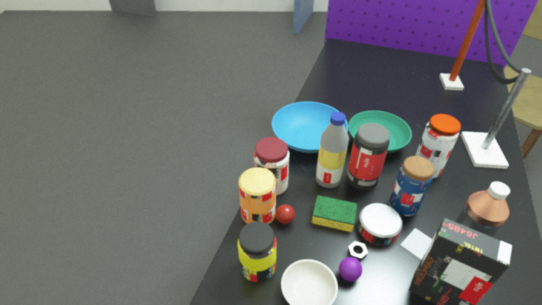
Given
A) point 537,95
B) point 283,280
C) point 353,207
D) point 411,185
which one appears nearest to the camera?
point 283,280

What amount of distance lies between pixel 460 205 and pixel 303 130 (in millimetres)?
417

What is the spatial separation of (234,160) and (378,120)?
1208 millimetres

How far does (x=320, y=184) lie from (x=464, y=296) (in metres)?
0.360

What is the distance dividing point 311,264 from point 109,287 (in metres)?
1.187

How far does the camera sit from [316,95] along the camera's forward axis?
1115 mm

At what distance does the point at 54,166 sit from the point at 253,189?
179.0 centimetres

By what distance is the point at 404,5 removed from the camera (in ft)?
4.036

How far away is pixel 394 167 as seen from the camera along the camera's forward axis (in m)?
0.893

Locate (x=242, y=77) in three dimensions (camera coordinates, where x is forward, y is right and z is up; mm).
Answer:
(2723, -210, 562)

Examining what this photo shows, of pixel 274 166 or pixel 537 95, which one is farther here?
pixel 537 95

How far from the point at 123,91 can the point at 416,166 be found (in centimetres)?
234.4

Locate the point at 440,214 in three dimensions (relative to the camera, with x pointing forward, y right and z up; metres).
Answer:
(0.789, 0.366, -0.134)

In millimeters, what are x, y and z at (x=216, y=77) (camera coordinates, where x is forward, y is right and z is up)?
(2723, -404, 562)

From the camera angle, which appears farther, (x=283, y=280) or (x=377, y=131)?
(x=377, y=131)

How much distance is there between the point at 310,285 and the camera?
2.192 feet

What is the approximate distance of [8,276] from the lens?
156.5 centimetres

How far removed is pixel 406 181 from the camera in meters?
0.721

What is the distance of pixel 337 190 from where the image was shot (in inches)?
33.05

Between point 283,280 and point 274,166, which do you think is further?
point 274,166

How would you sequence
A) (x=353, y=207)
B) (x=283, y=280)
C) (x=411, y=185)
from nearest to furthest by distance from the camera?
(x=283, y=280)
(x=411, y=185)
(x=353, y=207)

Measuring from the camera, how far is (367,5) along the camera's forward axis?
1.270m

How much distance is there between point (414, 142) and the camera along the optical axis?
959 millimetres
